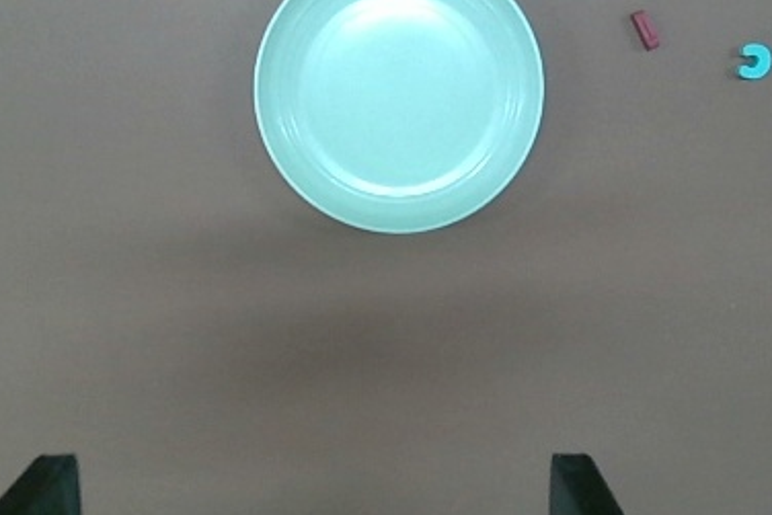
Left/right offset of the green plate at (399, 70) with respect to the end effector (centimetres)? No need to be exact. 3 centimetres right
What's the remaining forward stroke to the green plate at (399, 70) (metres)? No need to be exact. 0.40 metres
